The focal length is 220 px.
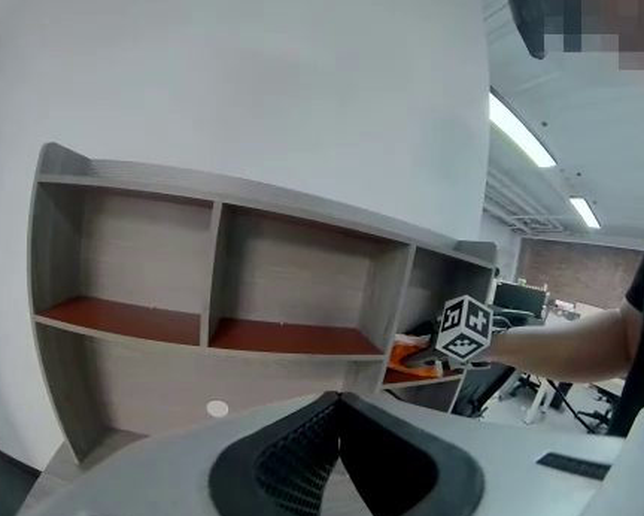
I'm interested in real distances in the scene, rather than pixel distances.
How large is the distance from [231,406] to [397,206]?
59.9 centimetres

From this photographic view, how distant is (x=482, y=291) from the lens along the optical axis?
0.456 metres

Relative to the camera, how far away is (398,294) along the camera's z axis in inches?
14.88

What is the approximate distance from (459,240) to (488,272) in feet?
0.424

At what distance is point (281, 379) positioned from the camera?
463mm

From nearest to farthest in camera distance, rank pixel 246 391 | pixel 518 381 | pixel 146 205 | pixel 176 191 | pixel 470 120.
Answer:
1. pixel 176 191
2. pixel 146 205
3. pixel 246 391
4. pixel 470 120
5. pixel 518 381

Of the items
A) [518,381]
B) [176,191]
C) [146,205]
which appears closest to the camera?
[176,191]

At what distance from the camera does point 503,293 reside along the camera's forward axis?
214.8cm

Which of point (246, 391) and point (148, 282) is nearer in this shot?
point (148, 282)

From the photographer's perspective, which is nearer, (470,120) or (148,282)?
(148,282)

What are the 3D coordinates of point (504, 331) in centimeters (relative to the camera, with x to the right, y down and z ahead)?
(31.5, 12.2, 30.6)

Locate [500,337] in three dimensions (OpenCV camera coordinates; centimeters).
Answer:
(30.4, 13.1, 30.4)

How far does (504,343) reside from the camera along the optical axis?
0.295 meters

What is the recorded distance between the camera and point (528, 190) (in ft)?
8.941

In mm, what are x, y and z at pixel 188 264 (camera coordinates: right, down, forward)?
(-251, 9, 393)

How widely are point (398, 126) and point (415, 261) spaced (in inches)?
12.96

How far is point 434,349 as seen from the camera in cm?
37.9

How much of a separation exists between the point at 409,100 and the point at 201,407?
88.0 cm

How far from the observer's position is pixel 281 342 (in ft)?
1.196

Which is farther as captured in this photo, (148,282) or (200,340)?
(148,282)

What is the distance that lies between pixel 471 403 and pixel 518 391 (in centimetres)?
231.1

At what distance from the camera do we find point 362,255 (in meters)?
0.490
